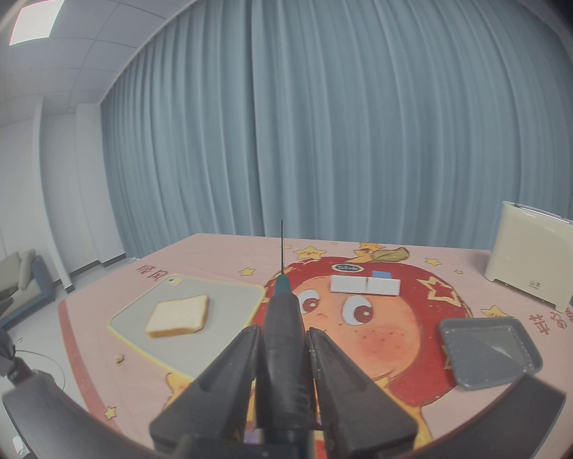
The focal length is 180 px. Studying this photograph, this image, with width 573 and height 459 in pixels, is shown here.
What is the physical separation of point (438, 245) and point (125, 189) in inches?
130.05

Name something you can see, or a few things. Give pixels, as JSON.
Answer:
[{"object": "dark tray", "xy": [490, 351]}]

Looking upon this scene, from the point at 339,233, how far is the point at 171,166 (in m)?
1.53

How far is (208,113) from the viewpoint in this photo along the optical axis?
1.09m

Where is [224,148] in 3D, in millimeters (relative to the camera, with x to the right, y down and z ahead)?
(-412, -547, 1091)

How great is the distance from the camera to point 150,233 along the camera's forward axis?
1.84 m

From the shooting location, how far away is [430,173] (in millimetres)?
736

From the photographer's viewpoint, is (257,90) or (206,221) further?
(206,221)

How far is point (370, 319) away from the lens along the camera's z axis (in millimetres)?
215

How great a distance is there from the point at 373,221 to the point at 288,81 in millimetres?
924

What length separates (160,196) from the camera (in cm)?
155.0

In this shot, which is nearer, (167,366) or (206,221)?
(167,366)

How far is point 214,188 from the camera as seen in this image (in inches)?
49.87

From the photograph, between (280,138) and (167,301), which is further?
(280,138)

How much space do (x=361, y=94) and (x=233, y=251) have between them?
3.152 feet

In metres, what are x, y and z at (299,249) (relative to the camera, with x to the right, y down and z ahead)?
(0.036, 0.054, 0.482)

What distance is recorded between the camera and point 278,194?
1074 mm

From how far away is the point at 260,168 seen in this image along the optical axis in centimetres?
102.2
